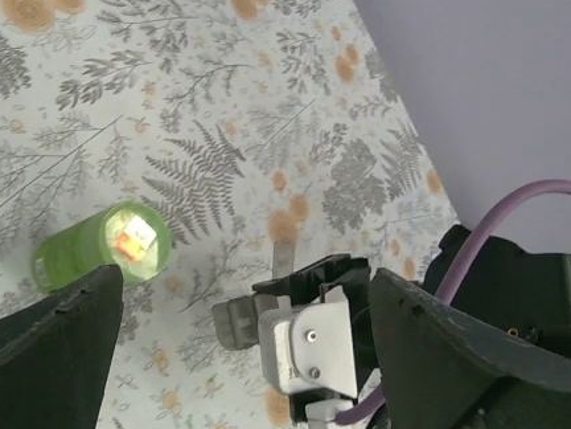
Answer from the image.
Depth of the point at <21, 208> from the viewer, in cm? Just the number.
35.9
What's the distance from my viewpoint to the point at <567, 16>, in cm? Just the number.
69.4
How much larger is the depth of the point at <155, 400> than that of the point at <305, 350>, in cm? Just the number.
13.8
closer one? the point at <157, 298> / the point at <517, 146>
point at <157, 298>
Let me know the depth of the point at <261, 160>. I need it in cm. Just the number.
55.2
